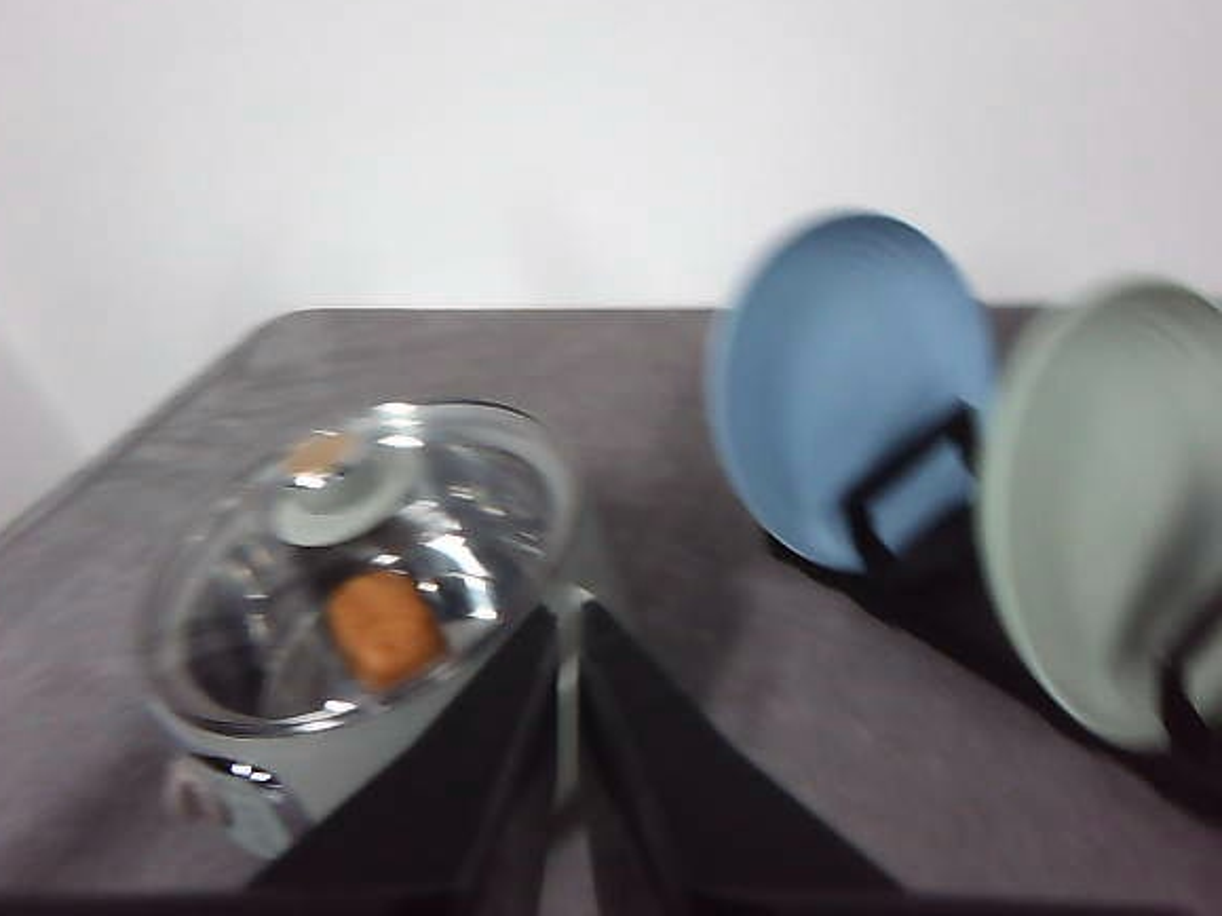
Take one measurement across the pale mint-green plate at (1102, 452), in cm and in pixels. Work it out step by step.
Actual size ≈ 18.7 cm
Opposite edges: (1099, 292), (1099, 735)
Apparent size = 735 - 292 = 443 px
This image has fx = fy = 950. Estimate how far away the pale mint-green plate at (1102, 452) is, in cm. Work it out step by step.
Depth = focal length * actual size / apparent size = 950 * 18.7 / 443 = 40.1 cm
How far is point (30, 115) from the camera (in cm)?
118.0
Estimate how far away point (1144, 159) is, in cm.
65.8
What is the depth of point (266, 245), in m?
1.129
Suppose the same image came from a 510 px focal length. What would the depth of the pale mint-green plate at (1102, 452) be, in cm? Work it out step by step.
Depth = focal length * actual size / apparent size = 510 * 18.7 / 443 = 21.5 cm
